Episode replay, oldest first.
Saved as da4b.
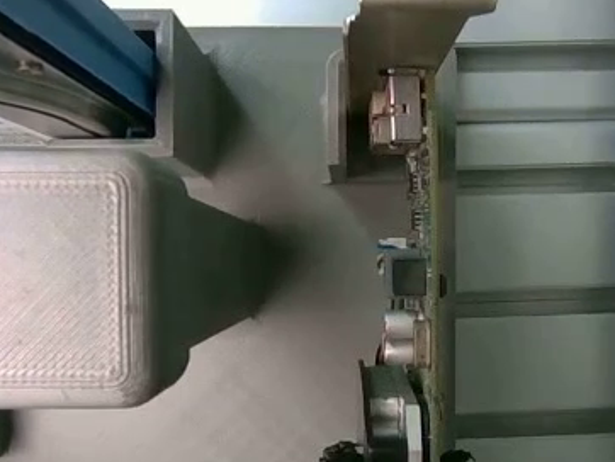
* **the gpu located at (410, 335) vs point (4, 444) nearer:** gpu located at (410, 335)
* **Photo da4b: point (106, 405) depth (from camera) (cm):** 7.4
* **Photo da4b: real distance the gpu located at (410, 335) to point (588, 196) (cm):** 9.7
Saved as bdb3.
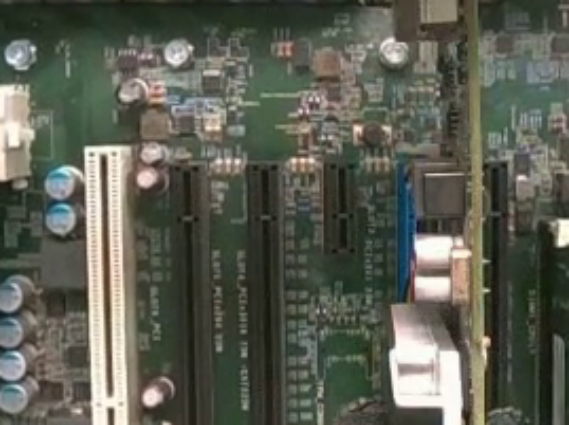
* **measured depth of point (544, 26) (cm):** 22.4
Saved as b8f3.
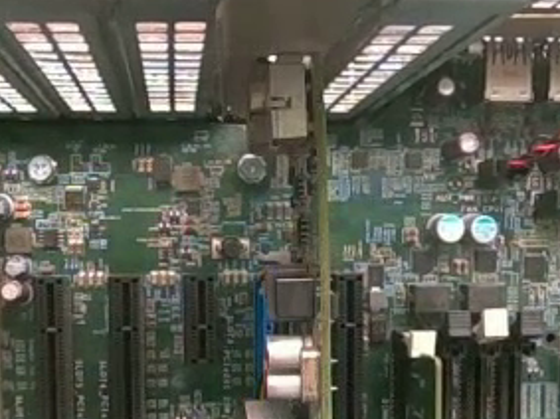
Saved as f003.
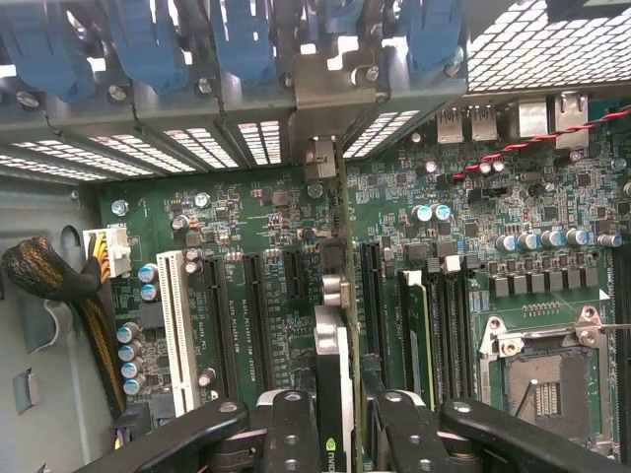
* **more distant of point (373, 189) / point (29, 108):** point (373, 189)
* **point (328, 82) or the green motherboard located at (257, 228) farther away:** green motherboard located at (257, 228)
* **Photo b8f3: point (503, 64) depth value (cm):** 21.8
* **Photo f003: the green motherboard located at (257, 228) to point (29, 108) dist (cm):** 12.2
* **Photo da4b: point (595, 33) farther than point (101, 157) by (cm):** 13.6
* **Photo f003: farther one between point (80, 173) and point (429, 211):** point (429, 211)
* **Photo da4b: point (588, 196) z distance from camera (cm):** 21.0
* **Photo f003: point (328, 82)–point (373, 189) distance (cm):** 11.6
